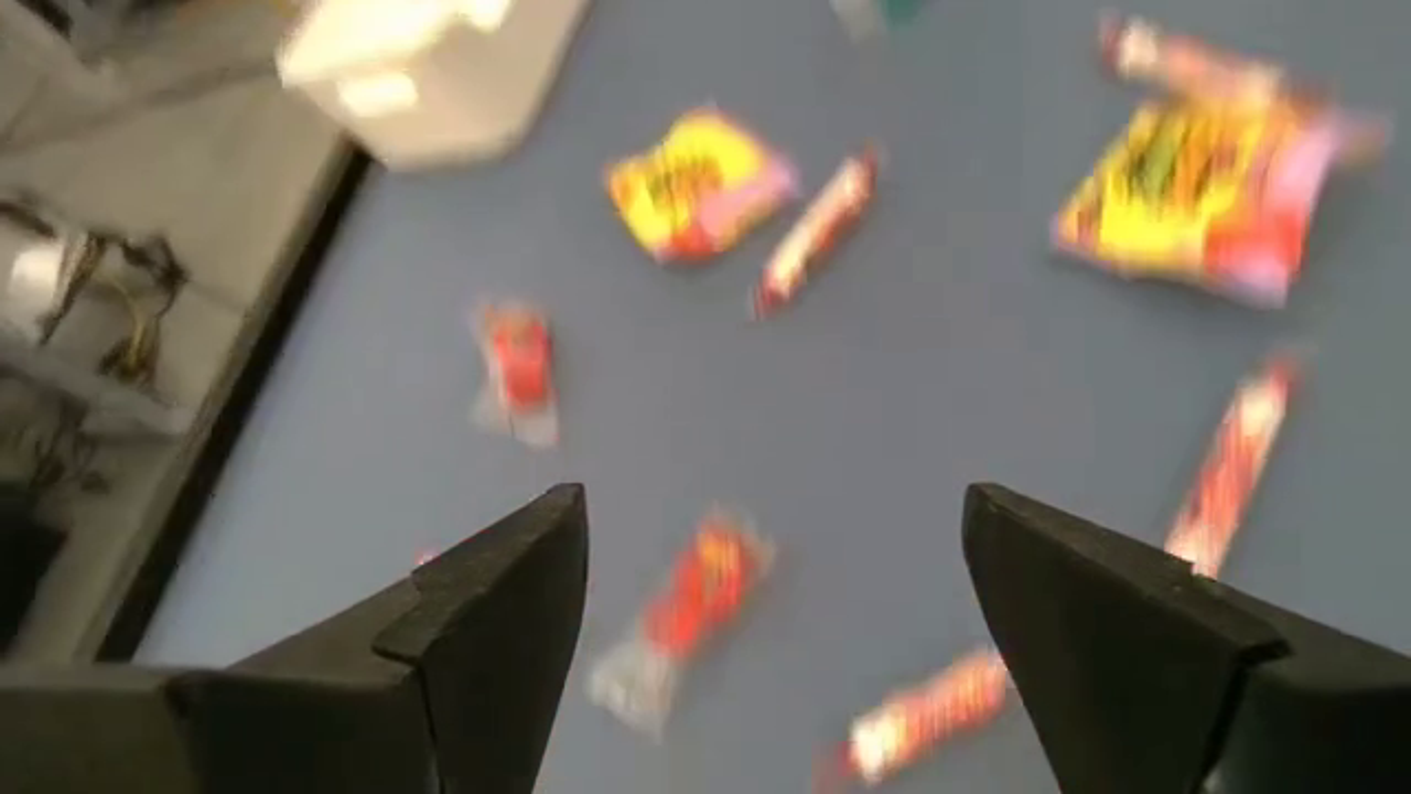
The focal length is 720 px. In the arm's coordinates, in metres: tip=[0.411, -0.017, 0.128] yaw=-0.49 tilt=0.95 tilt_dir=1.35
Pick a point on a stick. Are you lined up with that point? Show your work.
Stick: pixel (938, 711)
Spot straight below the gripper: (898, 684)
Error right in the image: about 0.011 m
Error up in the image: about -0.010 m
Image right, in the arm's axes = (cos(yaw), sin(yaw)) = (cos(-0.49), sin(-0.49)) = (0.882, -0.471)
Image up, in the arm's axes = (-sin(yaw), cos(yaw)) = (0.471, 0.882)
Move = error right * image right + error up * image up = 0.011 * (0.882, -0.471) + (-0.010) * (0.471, 0.882) = (0.005, -0.014) m
New position = tip + move = (0.411, -0.017) + (0.005, -0.014) = (0.416, -0.031) m
Distance to move = sqrt(0.005^2 + (-0.014)^2) = 0.015 m
Lined up (within 0.02 m)? 0.015 < 0.02, so yes
